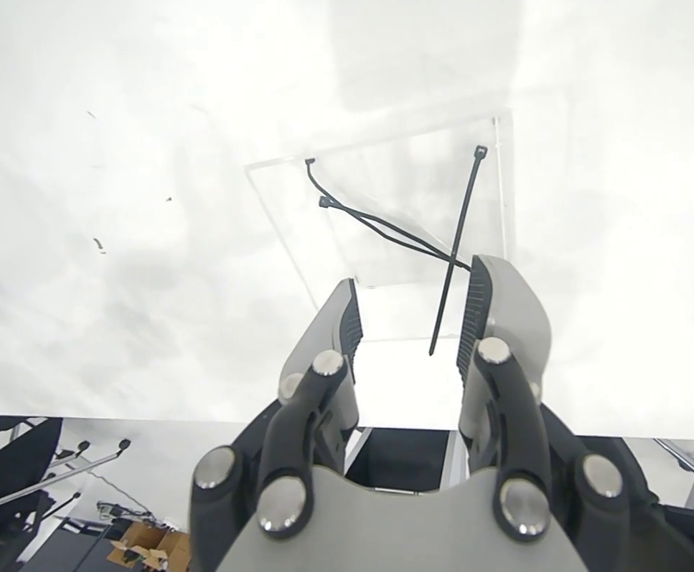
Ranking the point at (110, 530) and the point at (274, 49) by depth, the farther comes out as the point at (110, 530).
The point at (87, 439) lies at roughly 281.2 cm from the camera.
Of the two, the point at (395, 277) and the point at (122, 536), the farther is the point at (122, 536).
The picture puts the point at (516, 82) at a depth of 10.8 cm.
